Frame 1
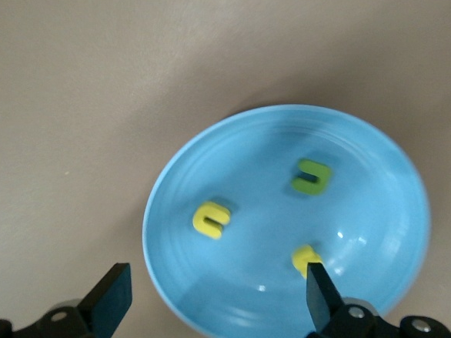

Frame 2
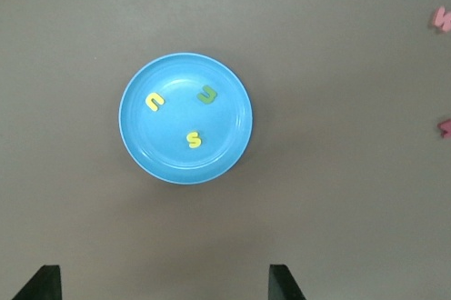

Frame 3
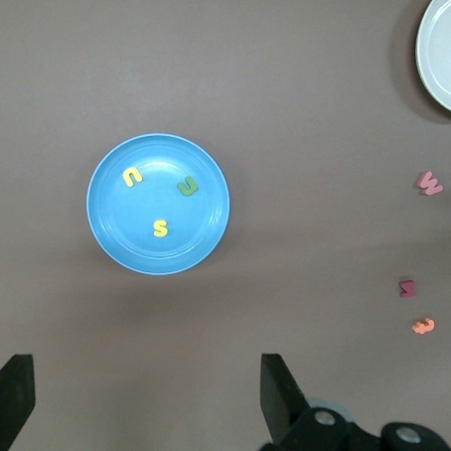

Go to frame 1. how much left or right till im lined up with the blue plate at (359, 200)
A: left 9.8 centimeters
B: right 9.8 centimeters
B
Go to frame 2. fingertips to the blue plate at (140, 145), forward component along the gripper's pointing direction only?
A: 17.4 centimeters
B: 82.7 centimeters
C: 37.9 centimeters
C
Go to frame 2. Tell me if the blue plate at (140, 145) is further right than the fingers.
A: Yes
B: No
B
